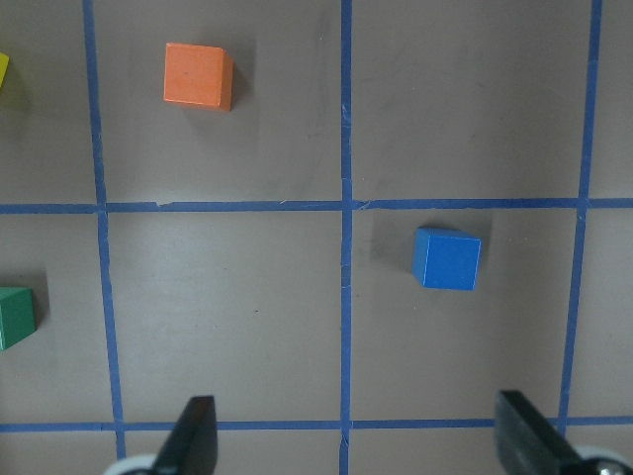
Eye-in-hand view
(1) Which answer, left or right, is the true side of the gripper where the green cube located at [16, 299] sits in the camera view?
A: right
B: left
Solution: B
(2) If someone pokes the right side of the green cube located at [16, 299] from the camera's perspective, does it slide farther or closer with respect to the blue block located at [447, 254]?
A: closer
B: farther
Solution: B
(3) With left and right reversed by mistake, which of the blue block located at [447, 254] or the orange block located at [199, 71] would be picked as 'the one on the right'?
A: the orange block
B: the blue block
Solution: A
(4) Is it false that the orange block located at [199, 71] sits left of the photo's centre?
A: yes
B: no
Solution: B
